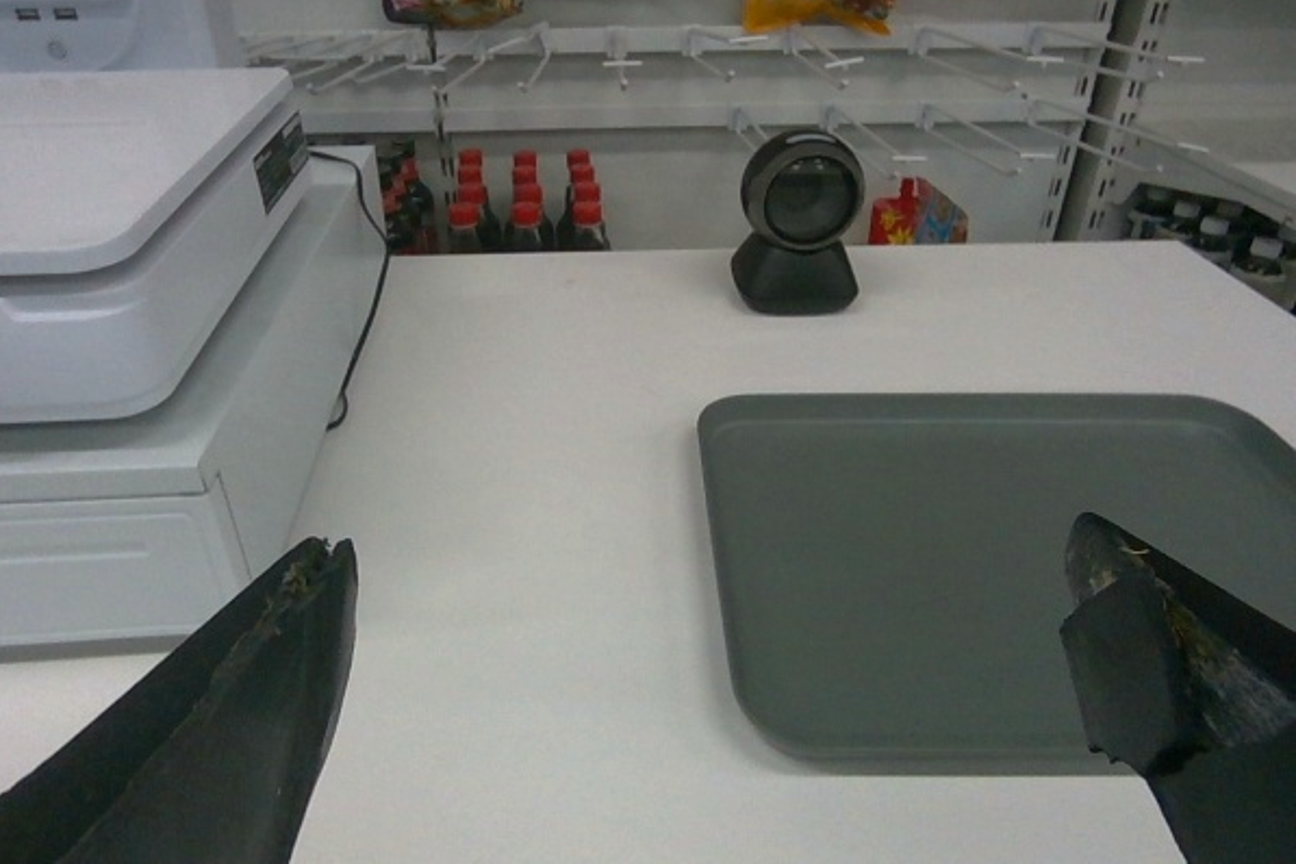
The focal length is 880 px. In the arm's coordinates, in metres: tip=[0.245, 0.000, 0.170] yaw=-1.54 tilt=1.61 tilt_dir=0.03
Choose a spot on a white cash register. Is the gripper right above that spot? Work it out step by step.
White cash register: at (83, 257)
Spot straight below the gripper: below the image
Gap right in the image: about -0.198 m
Gap up in the image: about 0.210 m
Image right, in the arm's axes = (cos(yaw), sin(yaw)) = (cos(-1.54), sin(-1.54)) = (0.031, -1.000)
Image up, in the arm's axes = (-sin(yaw), cos(yaw)) = (1.000, 0.031)
Move = gap right * image right + gap up * image up = -0.198 * (0.031, -1.000) + 0.210 * (1.000, 0.031) = (0.204, 0.205) m
Goal = tip + move = (0.245, 0.000) + (0.204, 0.205) = (0.449, 0.205) m
Distance to move = sqrt(0.204^2 + 0.205^2) = 0.289 m
Lined up (within 0.02 m)? 0.289 >= 0.02, so no
